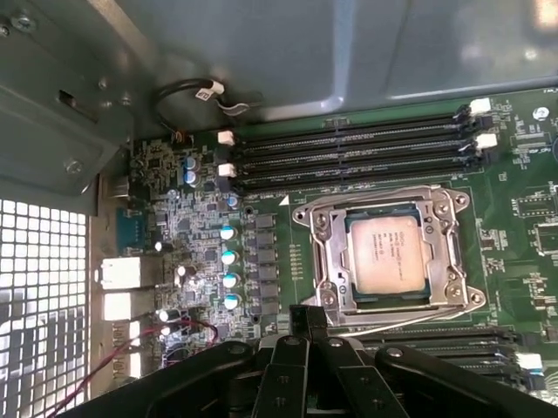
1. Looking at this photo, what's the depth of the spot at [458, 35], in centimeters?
Maybe 15.1 centimeters.
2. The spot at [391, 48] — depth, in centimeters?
15.6 centimeters.
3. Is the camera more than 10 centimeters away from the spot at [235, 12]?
yes
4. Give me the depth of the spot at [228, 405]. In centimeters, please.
Maybe 10.5 centimeters.
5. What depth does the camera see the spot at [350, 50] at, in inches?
6.2 inches or so.
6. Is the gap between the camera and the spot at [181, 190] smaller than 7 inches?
no
